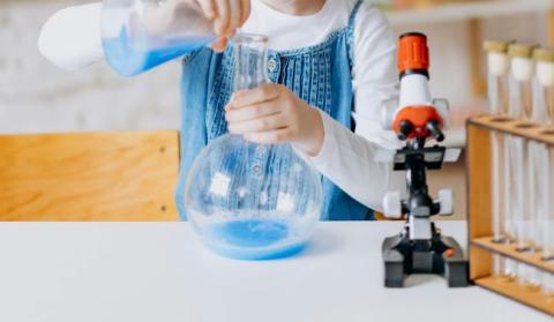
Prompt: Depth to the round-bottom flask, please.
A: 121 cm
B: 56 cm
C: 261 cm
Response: A

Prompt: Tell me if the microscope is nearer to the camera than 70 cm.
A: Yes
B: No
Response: B

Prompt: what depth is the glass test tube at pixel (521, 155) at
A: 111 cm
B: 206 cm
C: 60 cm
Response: A

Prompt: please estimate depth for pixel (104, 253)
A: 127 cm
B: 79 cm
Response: A

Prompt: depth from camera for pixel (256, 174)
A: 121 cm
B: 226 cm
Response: A

